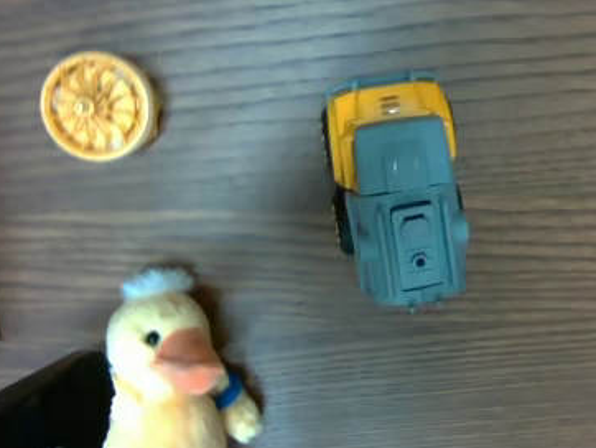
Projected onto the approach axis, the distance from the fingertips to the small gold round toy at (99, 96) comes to 173 millimeters.
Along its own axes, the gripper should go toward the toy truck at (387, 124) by 12 millimeters right and 3 millimeters up.
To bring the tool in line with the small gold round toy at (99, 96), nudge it left.
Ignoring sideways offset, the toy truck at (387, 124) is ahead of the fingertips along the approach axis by 139 millimeters.
